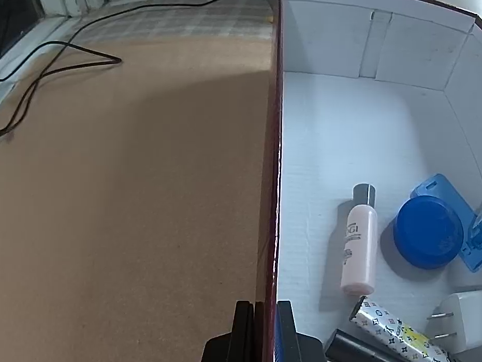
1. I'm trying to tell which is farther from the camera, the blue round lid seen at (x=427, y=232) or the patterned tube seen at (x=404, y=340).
The blue round lid.
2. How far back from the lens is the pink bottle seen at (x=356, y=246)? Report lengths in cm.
18.3 centimeters.
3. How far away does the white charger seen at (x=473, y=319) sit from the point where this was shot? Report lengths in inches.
5.9 inches.
